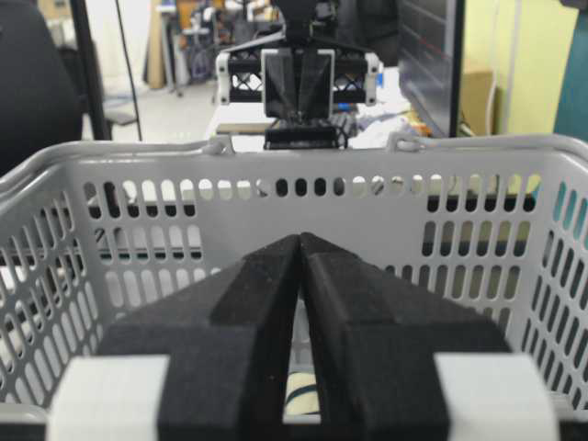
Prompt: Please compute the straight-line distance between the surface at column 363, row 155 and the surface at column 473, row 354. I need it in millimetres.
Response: Roughly 378 millimetres.

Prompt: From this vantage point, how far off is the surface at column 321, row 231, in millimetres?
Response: Roughly 473 millimetres.

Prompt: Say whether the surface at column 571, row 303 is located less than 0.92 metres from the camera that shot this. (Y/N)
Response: Y.

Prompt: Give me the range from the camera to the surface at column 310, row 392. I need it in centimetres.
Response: Roughly 35.2 centimetres.

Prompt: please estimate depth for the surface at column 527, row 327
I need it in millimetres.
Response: Roughly 505 millimetres.

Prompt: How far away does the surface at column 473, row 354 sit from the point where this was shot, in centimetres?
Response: Roughly 7.9 centimetres.

